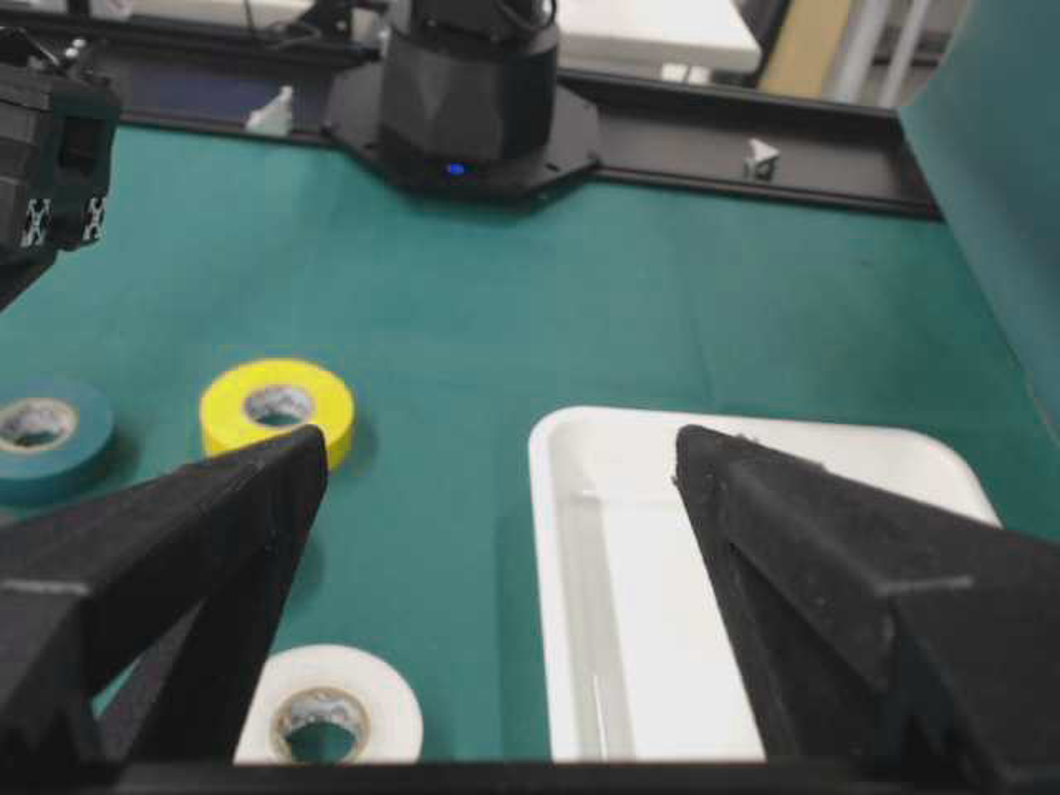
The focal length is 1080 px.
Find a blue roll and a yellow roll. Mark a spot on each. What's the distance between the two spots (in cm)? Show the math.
Blue roll: at (57, 423), depth ≈ 50.1 cm
Yellow roll: at (262, 398), depth ≈ 53.0 cm
Offset across the image ≈ 8.9 cm
Depth offset = 53.0 - 50.1 = 2.9 cm
Distance = √(offset across the image² + depth offset²) = √(8.9² + 2.9²) = 9.4 cm
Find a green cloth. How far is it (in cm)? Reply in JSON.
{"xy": [469, 318], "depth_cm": 63.0}
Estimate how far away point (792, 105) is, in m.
0.885
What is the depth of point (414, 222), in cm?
70.5
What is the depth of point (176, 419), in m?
0.533
